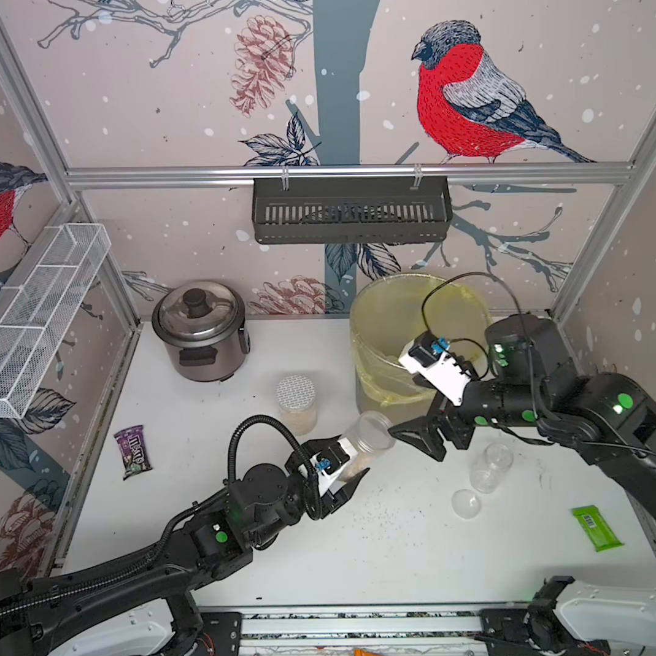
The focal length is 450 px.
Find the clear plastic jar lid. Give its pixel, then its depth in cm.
(464, 503), 90.3 cm
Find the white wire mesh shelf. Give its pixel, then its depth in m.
(77, 248), 0.948 m
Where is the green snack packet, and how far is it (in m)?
(602, 537), 0.845 m
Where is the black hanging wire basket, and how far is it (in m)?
(323, 210), 1.080 m
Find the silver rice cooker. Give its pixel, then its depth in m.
(200, 324), 0.987 m
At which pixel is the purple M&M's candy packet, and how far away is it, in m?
(135, 460), 0.947 m
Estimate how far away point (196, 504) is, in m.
0.61
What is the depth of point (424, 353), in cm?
52.2
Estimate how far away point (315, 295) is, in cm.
123.6
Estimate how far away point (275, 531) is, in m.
0.61
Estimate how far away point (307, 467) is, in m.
0.66
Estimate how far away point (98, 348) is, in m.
1.20
